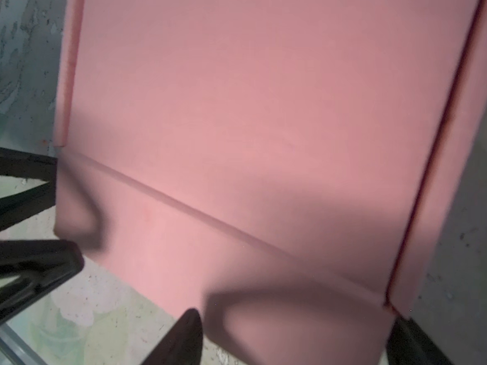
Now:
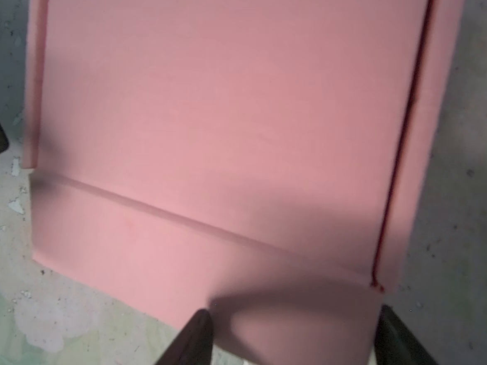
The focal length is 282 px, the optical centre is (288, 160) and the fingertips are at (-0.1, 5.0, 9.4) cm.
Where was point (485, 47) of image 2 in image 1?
out of view
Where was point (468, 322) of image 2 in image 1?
out of view
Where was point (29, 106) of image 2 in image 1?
[62, 87]
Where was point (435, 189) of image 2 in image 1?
[471, 174]
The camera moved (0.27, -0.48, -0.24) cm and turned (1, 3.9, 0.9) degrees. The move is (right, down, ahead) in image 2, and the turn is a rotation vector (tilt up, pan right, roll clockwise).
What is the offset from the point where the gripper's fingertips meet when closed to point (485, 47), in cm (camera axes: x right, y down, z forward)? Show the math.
In image 1: out of view, so can't triangulate
Depth by eye ≈ 10.2 cm
Right of the camera ≈ 7.1 cm
Down from the camera ≈ -3.9 cm
Offset = (right, down, depth) - fingertips = (7.1, -3.9, 10.2) - (-0.1, 5.0, 9.4) = (7.2, -8.9, 0.8) cm
Would closing now pinch that exact spot? no
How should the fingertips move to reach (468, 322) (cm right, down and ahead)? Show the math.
In image 1: out of view, so can't triangulate
Depth by eye ≈ 10.5 cm
Right of the camera ≈ 6.7 cm
Down from the camera ≈ 5.6 cm
Offset = (right, down, depth) - fingertips = (6.7, 5.6, 10.5) - (-0.1, 5.0, 9.4) = (6.8, 0.6, 1.1) cm
Would closing now pinch that exact spot? no
